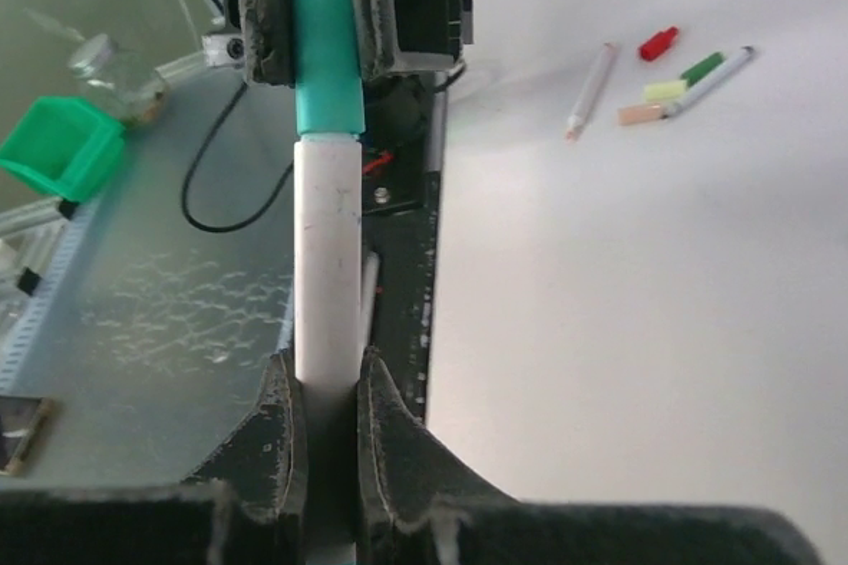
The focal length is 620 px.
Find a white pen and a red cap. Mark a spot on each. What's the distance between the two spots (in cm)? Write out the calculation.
White pen: at (594, 85), depth: about 51.7 cm
Red cap: at (657, 45), depth: about 51.0 cm
Gap in the image plane: about 5.9 cm
Depth gap = 51.7 - 51.0 = 0.7 cm
Straight-line distance = sqrt(gap in the image plane^2 + depth gap^2) = sqrt(5.9^2 + 0.7^2) = 5.9 cm
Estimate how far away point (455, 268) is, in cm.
47.9
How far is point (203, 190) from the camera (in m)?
0.699
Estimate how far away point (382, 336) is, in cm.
47.2
